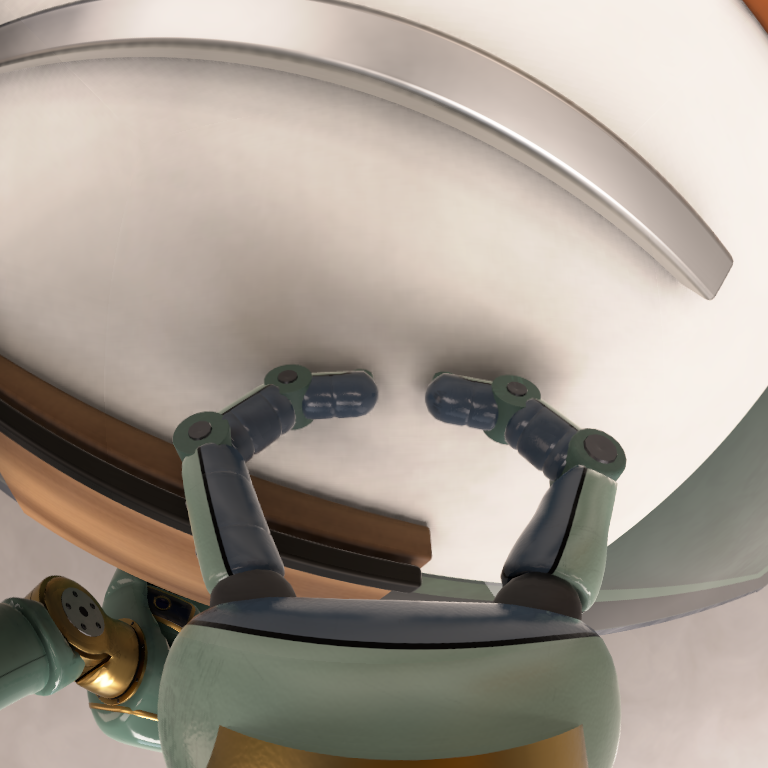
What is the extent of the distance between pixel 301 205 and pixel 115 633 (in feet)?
1.373

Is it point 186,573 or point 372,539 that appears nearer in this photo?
point 372,539

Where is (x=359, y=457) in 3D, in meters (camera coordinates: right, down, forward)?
(-0.007, 0.021, 0.099)

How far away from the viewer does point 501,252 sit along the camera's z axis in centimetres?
6.5

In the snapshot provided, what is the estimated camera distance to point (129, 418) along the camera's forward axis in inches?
3.67

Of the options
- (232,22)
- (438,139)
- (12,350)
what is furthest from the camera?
(12,350)

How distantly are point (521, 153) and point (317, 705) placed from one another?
73 millimetres

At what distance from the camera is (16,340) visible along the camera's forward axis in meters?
0.076

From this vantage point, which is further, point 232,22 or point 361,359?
point 361,359

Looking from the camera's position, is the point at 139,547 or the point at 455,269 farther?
the point at 139,547

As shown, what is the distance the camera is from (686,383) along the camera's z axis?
82 millimetres

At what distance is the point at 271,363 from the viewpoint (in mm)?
81

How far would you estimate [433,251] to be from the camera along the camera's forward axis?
0.066 metres

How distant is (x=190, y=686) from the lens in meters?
0.021

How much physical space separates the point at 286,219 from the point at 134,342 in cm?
5.4

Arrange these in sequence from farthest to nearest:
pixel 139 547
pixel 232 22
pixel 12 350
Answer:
pixel 139 547 > pixel 12 350 > pixel 232 22

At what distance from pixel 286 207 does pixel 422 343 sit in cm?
4.1

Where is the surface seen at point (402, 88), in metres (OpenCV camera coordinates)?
(0.003, -0.043, 0.039)

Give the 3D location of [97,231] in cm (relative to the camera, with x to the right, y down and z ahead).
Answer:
(-6.8, -3.6, 6.0)

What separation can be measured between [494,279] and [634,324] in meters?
0.040

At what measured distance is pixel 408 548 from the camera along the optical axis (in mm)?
105

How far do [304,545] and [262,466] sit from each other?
0.027m

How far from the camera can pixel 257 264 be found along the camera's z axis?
6.7 cm
